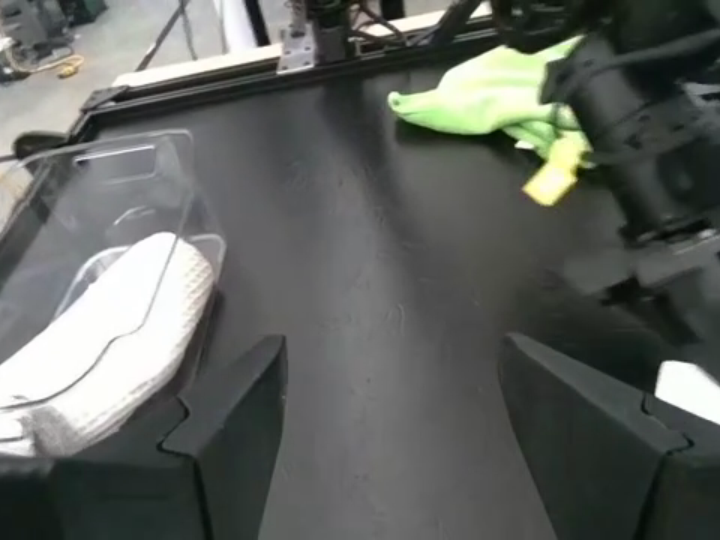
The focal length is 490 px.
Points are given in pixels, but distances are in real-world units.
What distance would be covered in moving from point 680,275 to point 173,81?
71.0cm

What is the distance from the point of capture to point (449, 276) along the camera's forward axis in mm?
380

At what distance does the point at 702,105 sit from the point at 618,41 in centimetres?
5.8

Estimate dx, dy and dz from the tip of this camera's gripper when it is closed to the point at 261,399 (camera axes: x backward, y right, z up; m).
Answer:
(0.026, -0.025, -0.002)

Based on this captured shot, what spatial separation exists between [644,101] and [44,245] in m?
0.546

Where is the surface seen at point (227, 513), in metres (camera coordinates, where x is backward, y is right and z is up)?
(-0.068, -0.019, -0.035)

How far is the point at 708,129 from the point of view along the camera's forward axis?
0.235 m

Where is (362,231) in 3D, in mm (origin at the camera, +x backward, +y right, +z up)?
(-433, 2, 34)

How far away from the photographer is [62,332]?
33.9cm

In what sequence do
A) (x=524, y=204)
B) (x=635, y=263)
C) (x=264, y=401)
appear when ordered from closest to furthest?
(x=264, y=401) < (x=635, y=263) < (x=524, y=204)

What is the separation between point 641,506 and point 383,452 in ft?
0.791

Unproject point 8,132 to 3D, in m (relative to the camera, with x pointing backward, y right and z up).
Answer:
(-2.853, -2.110, 0.823)

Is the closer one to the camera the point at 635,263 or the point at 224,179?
the point at 635,263

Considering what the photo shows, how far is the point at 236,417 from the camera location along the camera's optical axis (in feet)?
0.233

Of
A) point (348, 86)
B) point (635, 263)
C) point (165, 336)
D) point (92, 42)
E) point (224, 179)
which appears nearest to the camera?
point (635, 263)

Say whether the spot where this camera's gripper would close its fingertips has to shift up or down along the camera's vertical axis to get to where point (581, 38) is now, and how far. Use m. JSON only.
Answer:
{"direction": "up", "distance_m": 0.152}

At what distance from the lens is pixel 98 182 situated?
0.575 meters

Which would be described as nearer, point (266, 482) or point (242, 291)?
point (266, 482)

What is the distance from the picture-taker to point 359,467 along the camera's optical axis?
28.6 centimetres

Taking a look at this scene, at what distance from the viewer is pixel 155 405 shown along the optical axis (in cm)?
33.4

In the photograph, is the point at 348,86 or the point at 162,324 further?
the point at 348,86

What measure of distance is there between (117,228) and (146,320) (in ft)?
0.640

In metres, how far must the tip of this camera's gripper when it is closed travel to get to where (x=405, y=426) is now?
0.205

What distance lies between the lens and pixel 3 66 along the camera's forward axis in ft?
11.646

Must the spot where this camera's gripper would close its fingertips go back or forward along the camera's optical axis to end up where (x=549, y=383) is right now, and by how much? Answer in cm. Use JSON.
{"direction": "back", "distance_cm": 2.5}

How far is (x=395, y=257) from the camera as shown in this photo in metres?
0.405

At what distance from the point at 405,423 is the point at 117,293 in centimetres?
23.2
